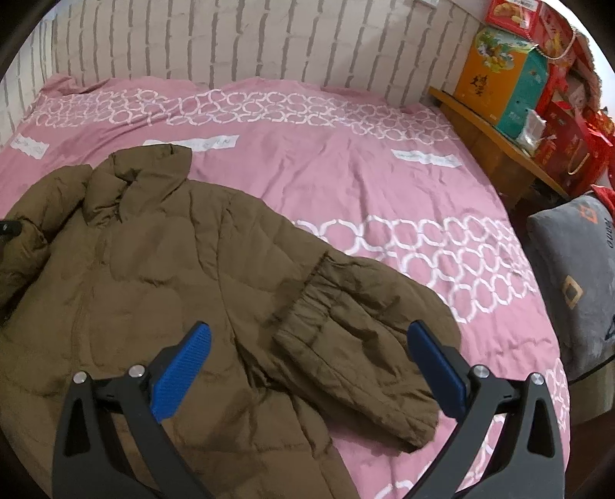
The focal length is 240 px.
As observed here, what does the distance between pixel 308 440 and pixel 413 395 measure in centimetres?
9.5

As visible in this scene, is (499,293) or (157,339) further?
(499,293)

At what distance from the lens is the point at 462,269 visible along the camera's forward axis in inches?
12.21

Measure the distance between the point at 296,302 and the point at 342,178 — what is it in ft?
0.894

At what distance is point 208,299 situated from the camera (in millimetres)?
201

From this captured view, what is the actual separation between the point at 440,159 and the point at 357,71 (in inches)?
16.79

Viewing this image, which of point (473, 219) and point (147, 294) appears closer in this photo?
point (147, 294)

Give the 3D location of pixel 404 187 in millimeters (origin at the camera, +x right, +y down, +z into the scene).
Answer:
(185, -121, 407)

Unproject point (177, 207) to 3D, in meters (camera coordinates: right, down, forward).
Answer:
(-0.164, -0.057, 0.264)

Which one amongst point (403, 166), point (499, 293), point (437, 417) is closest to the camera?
point (437, 417)

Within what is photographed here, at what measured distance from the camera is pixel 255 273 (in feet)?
0.756

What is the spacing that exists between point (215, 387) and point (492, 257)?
45.8 centimetres

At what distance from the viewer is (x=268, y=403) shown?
0.521 feet

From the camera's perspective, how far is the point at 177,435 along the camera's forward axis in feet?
0.370

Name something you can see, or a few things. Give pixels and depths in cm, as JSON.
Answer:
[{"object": "brown coat", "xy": [154, 269], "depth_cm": 20.6}, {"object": "pink bed", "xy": [346, 161], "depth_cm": 42.2}]

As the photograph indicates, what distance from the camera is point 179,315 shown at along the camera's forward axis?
0.183m

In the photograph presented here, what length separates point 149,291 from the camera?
7.48 inches

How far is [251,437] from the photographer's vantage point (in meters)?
0.132
